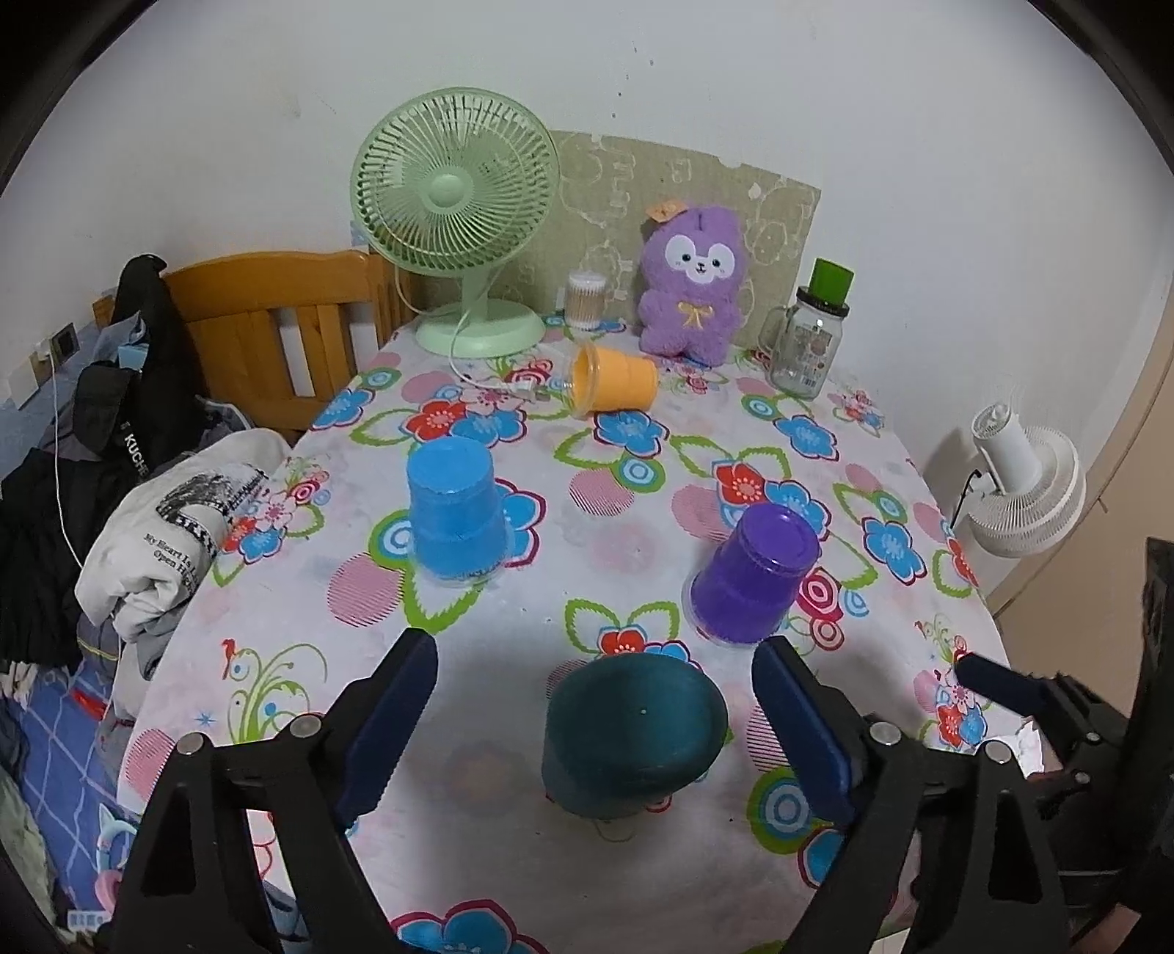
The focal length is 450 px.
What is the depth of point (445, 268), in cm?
43.0
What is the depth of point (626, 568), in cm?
32.3
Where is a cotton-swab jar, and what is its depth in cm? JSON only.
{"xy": [585, 286], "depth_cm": 56.9}
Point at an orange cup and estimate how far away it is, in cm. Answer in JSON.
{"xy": [609, 379], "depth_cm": 41.2}
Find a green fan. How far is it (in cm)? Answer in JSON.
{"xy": [454, 180], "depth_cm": 32.9}
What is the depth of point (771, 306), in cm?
60.6
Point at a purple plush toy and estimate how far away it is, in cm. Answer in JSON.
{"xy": [695, 260], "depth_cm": 50.2}
